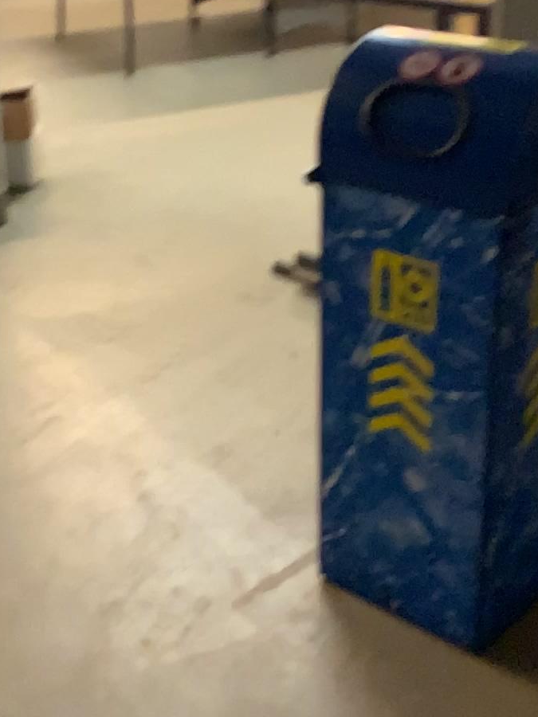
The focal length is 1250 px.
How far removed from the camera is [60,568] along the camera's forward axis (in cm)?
263

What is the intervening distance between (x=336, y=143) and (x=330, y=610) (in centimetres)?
93

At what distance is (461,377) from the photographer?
216 cm

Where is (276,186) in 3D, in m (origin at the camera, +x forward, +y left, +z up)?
(4.90, -0.03, 0.68)

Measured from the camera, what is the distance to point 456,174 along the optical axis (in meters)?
2.03

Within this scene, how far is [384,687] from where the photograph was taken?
2316 millimetres

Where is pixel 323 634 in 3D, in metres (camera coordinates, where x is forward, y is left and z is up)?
(2.44, -0.10, -0.52)

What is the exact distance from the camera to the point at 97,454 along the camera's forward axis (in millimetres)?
3052

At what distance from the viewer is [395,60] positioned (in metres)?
2.13

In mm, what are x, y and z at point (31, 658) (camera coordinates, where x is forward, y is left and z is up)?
(2378, 445, -557)

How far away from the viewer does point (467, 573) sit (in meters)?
2.31

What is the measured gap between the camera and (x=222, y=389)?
335 centimetres

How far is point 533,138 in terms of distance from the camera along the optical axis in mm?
2053
